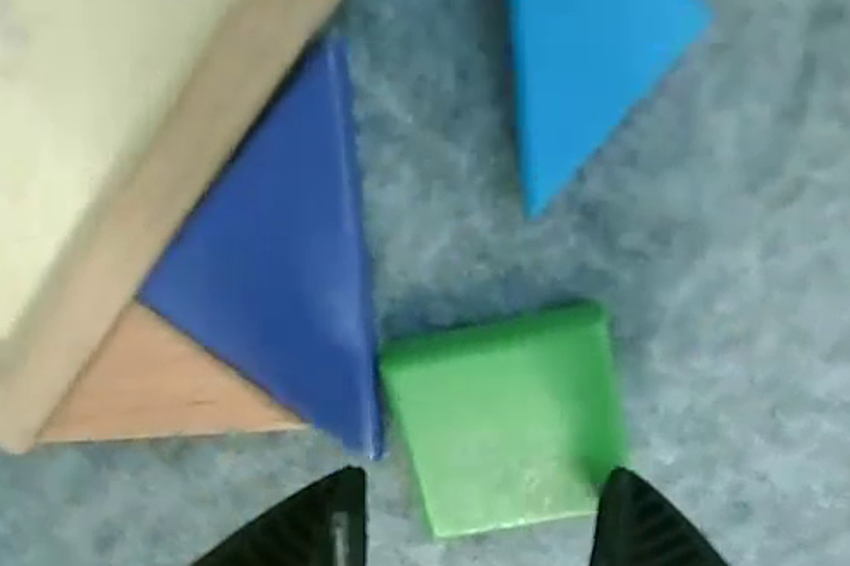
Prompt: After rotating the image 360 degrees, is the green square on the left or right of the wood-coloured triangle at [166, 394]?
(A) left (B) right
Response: (B)

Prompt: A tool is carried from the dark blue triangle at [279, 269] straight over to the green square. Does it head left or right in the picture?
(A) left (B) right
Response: (B)

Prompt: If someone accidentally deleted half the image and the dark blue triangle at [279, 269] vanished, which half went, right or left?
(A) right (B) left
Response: (B)

